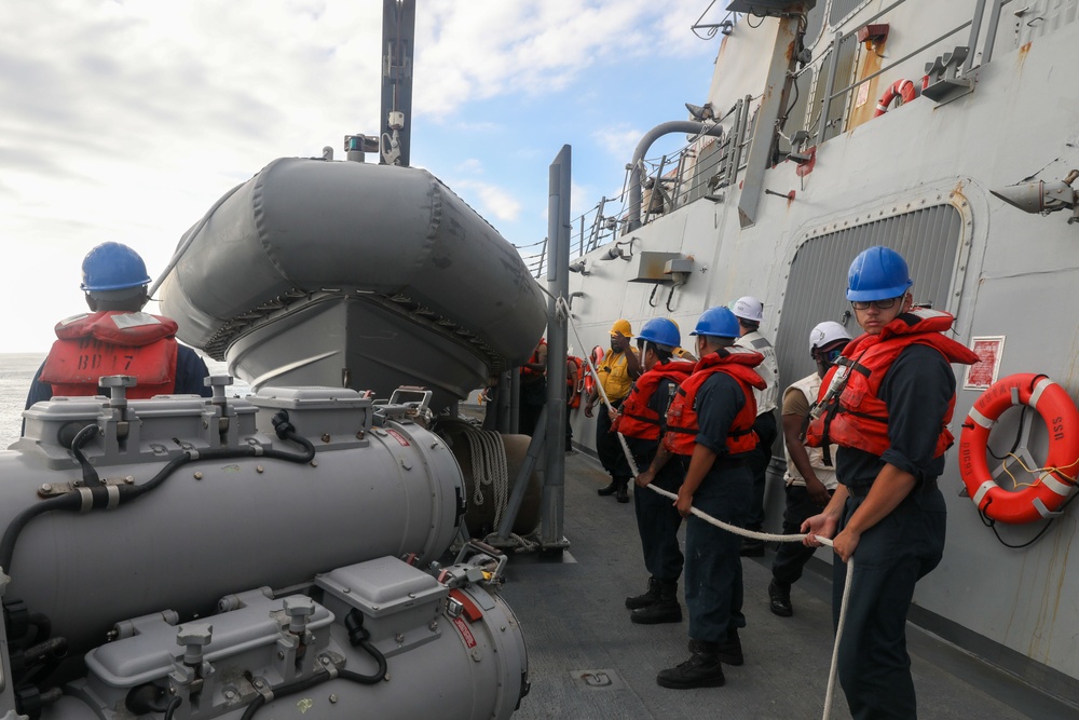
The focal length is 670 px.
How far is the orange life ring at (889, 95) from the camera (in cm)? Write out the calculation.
Edges: (874, 111), (917, 91)
True size ≈ 34.3 cm
Size in pixels = sqrt((917 - 874)^2 + (111 - 91)^2) = 47 px
Distance from the camera = focal length * true size / size in pixels = 670 * 34.3 / 47 = 489.0 cm
